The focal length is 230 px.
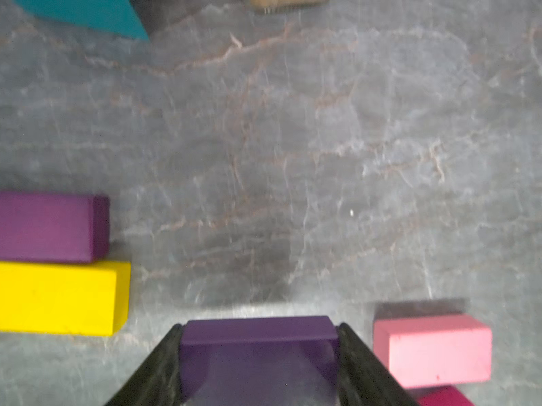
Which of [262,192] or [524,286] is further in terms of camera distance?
[524,286]

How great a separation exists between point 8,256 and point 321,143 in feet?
0.522

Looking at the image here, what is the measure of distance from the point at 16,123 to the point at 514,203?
0.280m

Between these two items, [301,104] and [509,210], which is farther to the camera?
[509,210]

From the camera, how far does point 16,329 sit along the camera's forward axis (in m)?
0.096

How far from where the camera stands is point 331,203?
0.430ft

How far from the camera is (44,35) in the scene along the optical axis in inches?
4.17

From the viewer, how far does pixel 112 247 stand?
114mm

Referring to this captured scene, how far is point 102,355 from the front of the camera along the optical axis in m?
0.115

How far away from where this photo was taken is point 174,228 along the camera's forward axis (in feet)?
0.389

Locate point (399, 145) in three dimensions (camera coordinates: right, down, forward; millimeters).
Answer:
(73, -31, 136)

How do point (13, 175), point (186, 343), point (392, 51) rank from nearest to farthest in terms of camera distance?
point (186, 343) < point (13, 175) < point (392, 51)

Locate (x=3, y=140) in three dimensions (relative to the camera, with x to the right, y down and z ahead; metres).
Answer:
(-0.132, -0.029, 0.105)

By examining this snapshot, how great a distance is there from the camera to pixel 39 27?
0.346ft

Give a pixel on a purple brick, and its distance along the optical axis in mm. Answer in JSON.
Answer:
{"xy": [24, 227], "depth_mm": 96}

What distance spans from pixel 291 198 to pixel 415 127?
3.22 inches

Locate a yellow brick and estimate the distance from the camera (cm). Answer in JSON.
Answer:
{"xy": [48, 296], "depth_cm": 9.8}

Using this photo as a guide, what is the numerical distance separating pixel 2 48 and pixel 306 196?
16.5 cm

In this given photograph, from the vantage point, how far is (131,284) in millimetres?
116
